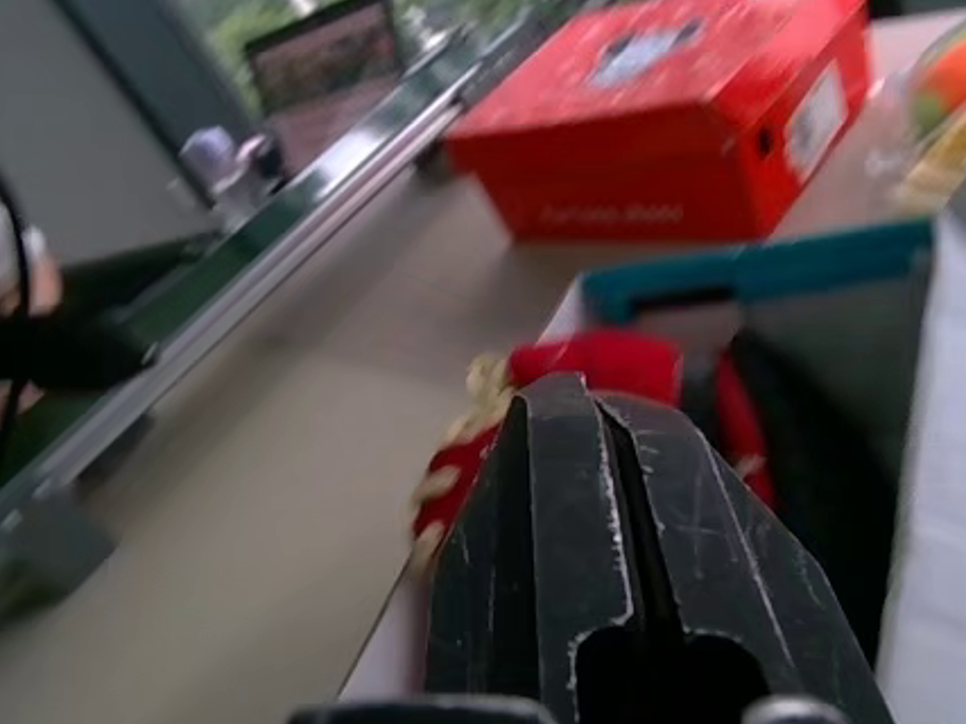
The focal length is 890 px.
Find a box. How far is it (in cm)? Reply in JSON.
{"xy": [677, 116], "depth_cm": 47.2}
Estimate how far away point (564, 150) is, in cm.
54.3
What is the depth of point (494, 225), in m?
0.653
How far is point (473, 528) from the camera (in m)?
0.076
